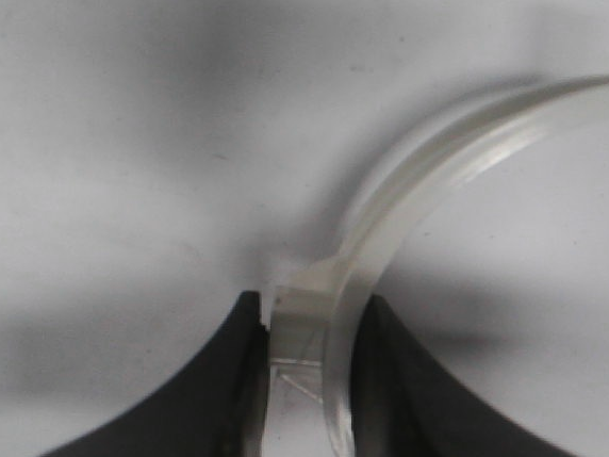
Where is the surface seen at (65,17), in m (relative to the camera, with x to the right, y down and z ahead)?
(-0.051, -0.045, 0.111)

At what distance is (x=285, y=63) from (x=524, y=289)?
92mm

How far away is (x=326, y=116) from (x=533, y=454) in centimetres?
8.5

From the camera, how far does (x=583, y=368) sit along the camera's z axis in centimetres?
16.0

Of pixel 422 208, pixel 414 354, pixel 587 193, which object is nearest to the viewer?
pixel 414 354

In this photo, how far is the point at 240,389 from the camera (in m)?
0.086

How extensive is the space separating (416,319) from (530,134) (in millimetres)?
58

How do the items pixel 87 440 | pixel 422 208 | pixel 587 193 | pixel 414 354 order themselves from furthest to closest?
pixel 587 193 > pixel 422 208 > pixel 414 354 > pixel 87 440

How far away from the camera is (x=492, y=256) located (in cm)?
14.5

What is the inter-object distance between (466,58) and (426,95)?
13mm

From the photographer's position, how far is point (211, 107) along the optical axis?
0.121 m

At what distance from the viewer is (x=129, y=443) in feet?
0.213

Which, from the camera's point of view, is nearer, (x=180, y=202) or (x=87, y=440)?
(x=87, y=440)

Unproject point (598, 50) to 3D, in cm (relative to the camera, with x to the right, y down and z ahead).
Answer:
(7.6, -4.6, 13.4)

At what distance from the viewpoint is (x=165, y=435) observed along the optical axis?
0.067 meters

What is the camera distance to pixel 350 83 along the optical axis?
12.5 centimetres

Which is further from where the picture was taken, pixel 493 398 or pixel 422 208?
pixel 493 398

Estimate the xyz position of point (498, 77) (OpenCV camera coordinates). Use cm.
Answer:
(4.9, -3.8, 13.1)

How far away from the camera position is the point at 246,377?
0.094 metres

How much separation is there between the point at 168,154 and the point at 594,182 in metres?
0.115

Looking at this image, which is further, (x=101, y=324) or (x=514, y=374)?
(x=514, y=374)

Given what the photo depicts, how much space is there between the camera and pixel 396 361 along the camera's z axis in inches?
3.66

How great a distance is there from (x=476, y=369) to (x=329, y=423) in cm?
5.1
